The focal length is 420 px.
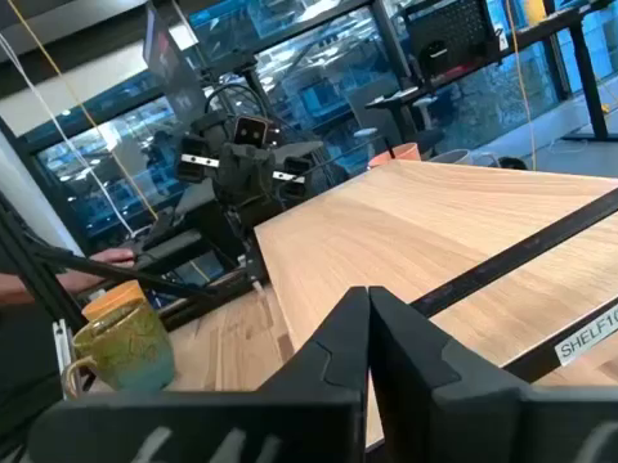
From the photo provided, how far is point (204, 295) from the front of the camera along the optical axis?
2.504ft

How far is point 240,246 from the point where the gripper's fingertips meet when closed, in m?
1.104

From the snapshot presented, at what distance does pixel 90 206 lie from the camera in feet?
11.788

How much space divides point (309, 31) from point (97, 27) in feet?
5.539

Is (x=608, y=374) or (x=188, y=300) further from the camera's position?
(x=188, y=300)

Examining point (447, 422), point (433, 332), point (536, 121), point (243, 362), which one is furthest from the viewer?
point (536, 121)

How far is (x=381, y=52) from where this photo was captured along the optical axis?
12.101 ft

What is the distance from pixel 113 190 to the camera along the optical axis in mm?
3616

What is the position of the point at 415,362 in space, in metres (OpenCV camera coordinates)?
(0.017, 0.021, 0.065)

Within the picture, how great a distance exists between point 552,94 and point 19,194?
4.849 m

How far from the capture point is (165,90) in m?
1.435

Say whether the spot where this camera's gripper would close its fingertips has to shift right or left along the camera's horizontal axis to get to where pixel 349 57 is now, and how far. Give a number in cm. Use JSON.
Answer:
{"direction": "right", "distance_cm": 34.8}

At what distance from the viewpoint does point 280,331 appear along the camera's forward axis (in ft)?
1.864

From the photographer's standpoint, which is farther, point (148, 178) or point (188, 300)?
point (148, 178)

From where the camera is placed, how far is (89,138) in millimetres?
3499

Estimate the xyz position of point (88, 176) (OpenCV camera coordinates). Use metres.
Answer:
(-1.832, -0.455, 3.552)

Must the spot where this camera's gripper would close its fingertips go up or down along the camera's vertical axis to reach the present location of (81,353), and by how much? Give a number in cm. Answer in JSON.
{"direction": "down", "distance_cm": 13.0}

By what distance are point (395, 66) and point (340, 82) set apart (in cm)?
50.4

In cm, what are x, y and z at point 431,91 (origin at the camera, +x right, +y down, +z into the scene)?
(68.7, -77.8, 228.3)

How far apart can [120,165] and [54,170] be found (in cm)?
51.4

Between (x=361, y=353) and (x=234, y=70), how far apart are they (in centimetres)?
147.9

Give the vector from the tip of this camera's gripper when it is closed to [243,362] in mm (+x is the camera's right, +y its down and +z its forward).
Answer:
(-98, 148, 426)

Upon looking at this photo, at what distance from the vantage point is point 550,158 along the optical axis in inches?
119.43

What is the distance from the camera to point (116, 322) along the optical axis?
0.552m

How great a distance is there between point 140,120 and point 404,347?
386.6 cm

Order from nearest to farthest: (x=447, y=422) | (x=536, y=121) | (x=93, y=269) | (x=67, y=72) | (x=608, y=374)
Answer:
(x=447, y=422) → (x=608, y=374) → (x=93, y=269) → (x=67, y=72) → (x=536, y=121)

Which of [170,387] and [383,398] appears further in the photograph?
[170,387]
